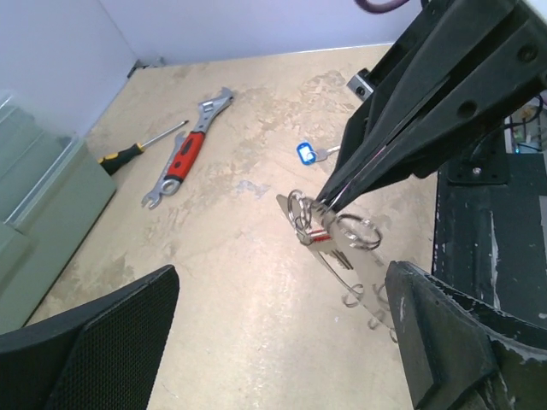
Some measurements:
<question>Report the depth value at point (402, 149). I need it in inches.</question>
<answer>6.9</answer>
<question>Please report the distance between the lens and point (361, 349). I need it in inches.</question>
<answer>14.9</answer>
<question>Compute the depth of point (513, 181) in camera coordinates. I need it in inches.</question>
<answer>16.6</answer>
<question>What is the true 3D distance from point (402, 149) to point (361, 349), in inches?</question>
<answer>10.7</answer>
